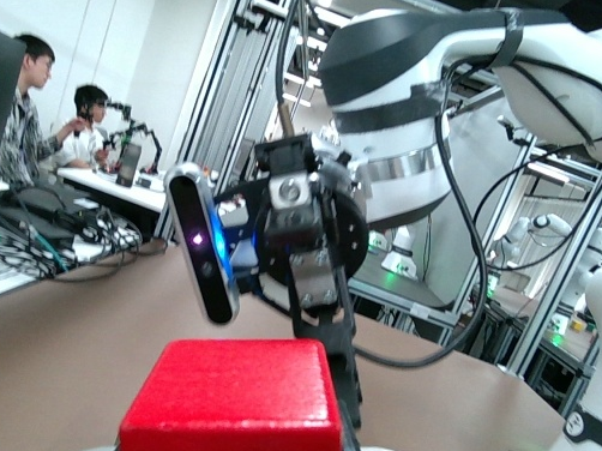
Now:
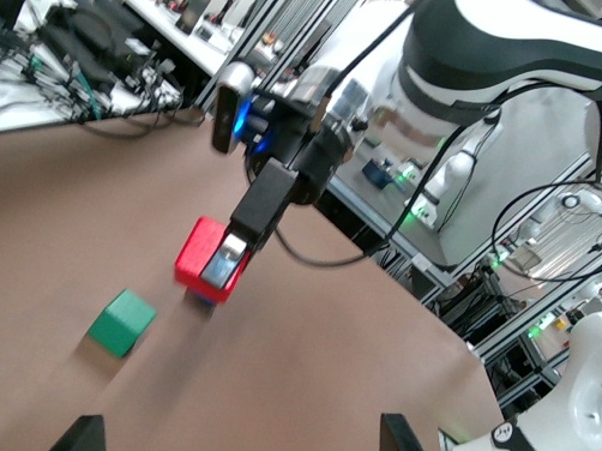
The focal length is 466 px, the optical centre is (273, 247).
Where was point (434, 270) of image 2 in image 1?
[435, 313]
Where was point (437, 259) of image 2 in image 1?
[433, 303]
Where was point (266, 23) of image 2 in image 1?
[195, 144]
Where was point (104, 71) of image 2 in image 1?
[61, 230]
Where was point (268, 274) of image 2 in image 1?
hidden
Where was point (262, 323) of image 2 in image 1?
hidden
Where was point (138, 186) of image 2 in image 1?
[122, 315]
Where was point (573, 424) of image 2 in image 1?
out of view
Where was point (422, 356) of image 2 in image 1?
[461, 390]
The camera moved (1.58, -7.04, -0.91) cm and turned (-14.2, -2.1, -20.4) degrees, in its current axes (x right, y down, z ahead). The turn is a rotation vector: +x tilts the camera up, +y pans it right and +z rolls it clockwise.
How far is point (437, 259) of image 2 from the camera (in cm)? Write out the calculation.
In image 1: (433, 303)
Lens distortion: small
Without the rotation = (433, 303) rotated by (14.2, 2.1, 20.4) degrees = (440, 245)
Shift in y = 245 - 259 = -14 px
Pixels from centre = 245 - 247 = -2 px
Depth = (focal length · move down - pixels from centre · move ahead) / shift = (466 · (-7.04) - (-2) · (-0.91)) / (-14) = (-3280.64 - 1.82) / (-14) = -3282.46 / (-14) = 234.5 cm
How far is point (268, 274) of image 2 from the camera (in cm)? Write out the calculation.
In image 1: hidden, so can't triangulate
Depth ≈ 98.1 cm
